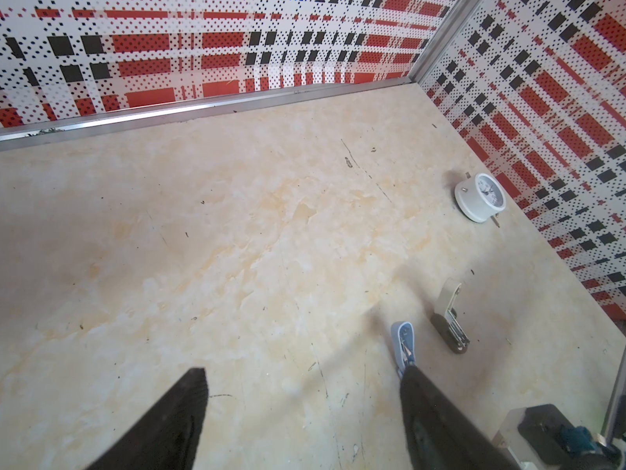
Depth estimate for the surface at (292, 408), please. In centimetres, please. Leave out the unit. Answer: 28.7
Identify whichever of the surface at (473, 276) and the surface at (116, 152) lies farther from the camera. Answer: surface at (473, 276)
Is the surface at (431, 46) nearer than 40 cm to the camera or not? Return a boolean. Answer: false
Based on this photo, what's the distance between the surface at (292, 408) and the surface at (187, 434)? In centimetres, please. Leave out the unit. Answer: 23.5
